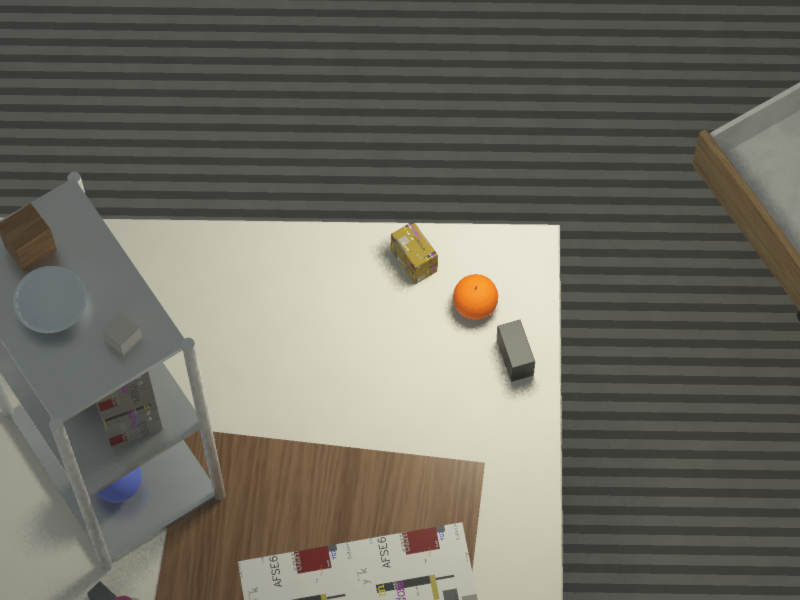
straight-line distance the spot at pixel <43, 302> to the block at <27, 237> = 0.08 m
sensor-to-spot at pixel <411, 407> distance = 3.43 m
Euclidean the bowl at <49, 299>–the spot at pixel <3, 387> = 0.44 m
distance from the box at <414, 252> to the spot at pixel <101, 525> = 0.55 m
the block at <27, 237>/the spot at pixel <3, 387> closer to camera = the block at <27, 237>
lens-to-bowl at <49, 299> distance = 2.92 m
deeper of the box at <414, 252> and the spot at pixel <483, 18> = the spot at pixel <483, 18>
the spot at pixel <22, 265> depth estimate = 2.93 m
